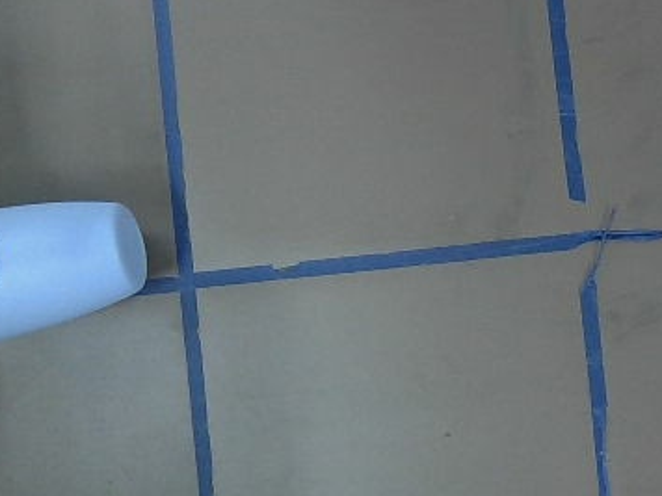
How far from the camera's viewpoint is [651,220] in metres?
0.503

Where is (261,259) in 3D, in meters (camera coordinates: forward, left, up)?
(0.546, 0.043, -0.007)

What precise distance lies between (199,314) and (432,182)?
0.547 feet

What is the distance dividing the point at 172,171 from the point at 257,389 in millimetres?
146

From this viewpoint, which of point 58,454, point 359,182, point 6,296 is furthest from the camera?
point 58,454

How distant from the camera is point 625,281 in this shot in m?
0.506

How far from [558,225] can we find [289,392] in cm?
19.6

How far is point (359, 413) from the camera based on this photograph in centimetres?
53.6

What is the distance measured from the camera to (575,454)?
513mm

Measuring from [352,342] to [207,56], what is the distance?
200 mm

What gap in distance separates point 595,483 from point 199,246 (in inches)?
11.19

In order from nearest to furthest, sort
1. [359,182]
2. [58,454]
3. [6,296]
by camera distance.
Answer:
[6,296], [359,182], [58,454]

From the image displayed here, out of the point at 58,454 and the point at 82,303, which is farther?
the point at 58,454

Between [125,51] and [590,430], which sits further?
[125,51]

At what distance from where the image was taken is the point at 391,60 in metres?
0.529

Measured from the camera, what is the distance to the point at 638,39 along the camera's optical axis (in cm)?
50.3

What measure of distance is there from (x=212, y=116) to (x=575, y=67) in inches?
8.90

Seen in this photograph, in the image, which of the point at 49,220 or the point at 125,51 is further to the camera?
the point at 125,51

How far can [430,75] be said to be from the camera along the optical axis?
0.525 meters

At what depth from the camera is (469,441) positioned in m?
0.525

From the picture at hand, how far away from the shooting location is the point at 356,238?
53.5 centimetres

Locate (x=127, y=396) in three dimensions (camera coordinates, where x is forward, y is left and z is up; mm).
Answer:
(562, 126, -93)

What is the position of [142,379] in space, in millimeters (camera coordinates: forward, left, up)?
(561, 117, -83)
